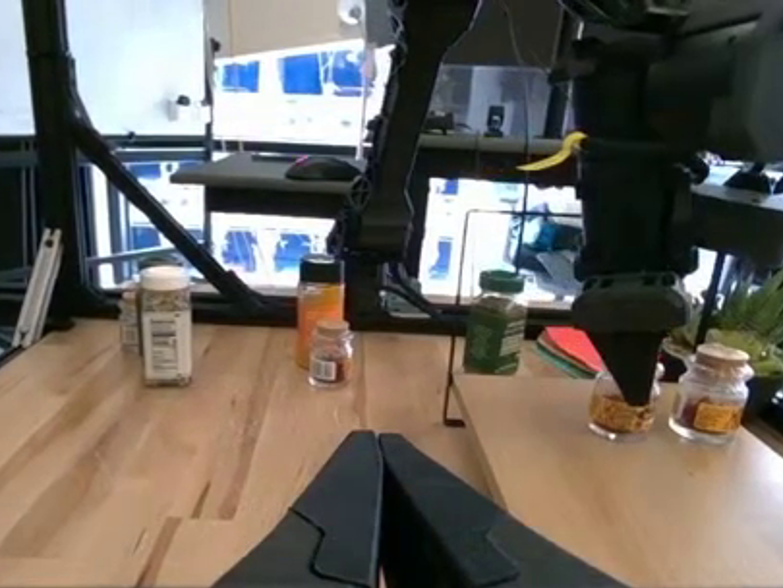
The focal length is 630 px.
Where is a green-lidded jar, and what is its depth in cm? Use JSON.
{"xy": [497, 308], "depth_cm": 60.0}
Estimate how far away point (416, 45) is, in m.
0.576
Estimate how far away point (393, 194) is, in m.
0.680
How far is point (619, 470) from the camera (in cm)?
38.2
